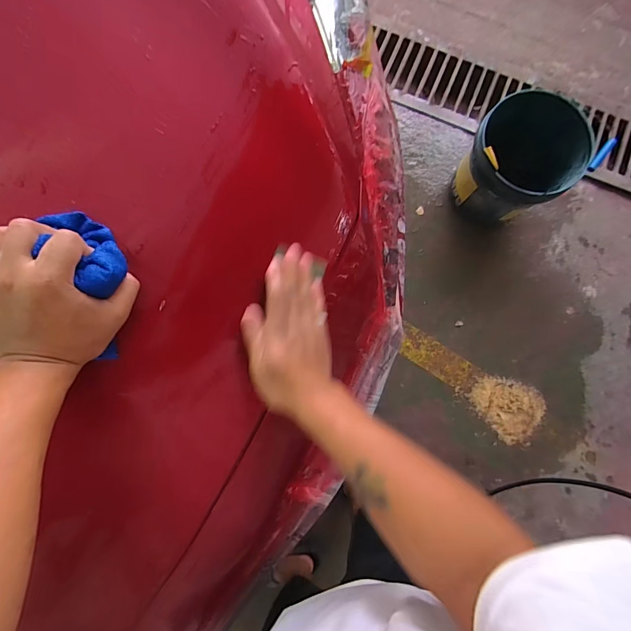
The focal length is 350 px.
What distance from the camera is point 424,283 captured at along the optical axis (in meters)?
1.33

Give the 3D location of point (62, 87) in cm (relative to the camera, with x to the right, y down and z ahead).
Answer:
(-25.2, -22.8, 36.0)

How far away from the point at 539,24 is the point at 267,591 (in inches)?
95.52

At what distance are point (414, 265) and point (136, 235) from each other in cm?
112.4

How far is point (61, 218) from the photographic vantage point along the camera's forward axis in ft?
1.13

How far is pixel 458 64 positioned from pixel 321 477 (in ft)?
5.55

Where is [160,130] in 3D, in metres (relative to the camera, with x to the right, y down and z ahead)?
(-0.166, -0.198, 0.385)

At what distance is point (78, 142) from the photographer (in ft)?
1.19

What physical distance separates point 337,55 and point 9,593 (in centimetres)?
63.3

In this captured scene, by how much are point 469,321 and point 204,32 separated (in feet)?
3.85

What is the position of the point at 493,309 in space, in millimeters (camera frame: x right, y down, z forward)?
(648, -20, 1276)

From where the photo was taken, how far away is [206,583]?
0.49 meters

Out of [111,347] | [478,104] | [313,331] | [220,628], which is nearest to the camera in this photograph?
[111,347]

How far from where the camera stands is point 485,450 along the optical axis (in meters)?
1.22

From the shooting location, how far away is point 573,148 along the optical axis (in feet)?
3.54

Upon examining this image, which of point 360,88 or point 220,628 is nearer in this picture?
point 360,88

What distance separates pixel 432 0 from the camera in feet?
5.07

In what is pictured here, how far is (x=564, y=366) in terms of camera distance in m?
1.31

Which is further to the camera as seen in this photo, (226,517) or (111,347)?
(226,517)

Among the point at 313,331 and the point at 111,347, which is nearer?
the point at 111,347

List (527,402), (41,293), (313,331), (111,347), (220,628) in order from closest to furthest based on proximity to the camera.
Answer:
(41,293) < (111,347) < (313,331) < (220,628) < (527,402)

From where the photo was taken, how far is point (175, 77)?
0.39m

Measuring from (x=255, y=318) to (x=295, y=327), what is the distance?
47 millimetres
